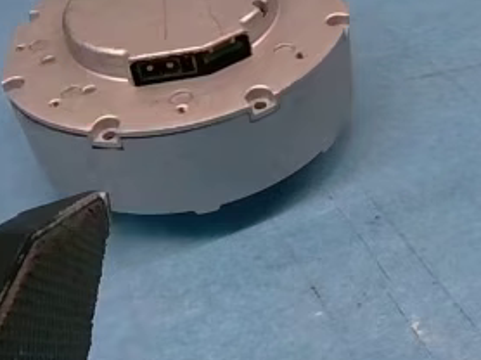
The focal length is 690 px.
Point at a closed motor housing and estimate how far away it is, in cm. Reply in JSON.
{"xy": [179, 78], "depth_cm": 17.2}
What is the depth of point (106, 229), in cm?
10.5
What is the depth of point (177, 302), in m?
0.161
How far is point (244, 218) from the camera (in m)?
0.181
